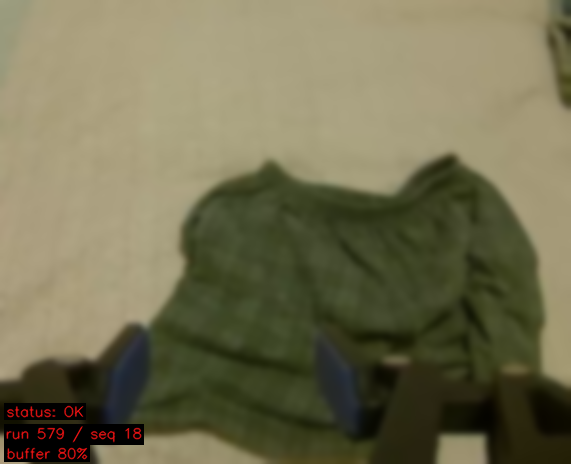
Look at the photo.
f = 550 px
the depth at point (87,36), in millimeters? Estimated at 609 mm.
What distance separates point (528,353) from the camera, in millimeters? Maybe 492 mm.
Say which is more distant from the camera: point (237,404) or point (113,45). Point (113,45), it's more distant.
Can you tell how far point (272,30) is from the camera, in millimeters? Depth: 673 mm.
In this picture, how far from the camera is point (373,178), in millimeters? I'd say 572 mm.
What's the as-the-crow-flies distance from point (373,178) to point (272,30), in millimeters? Approximately 251 mm.
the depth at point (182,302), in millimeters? Roughly 453 mm.
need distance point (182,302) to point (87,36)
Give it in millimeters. Roughly 373 mm.
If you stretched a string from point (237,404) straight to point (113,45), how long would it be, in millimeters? Roughly 443 mm.
